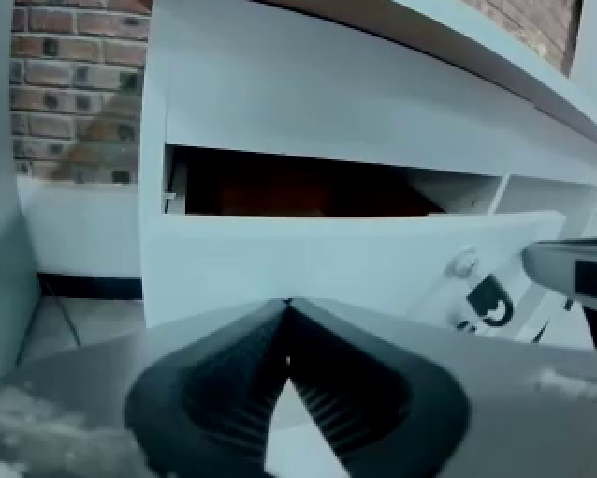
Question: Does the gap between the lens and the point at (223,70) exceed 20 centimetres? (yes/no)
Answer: No

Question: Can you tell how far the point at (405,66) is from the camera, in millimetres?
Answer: 142 millimetres

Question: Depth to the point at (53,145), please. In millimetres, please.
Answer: 502 millimetres

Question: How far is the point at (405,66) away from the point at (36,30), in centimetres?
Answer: 71.9 centimetres

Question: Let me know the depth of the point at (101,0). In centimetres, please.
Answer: 36.1 centimetres

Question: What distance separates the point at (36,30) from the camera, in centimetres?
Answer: 34.2 centimetres

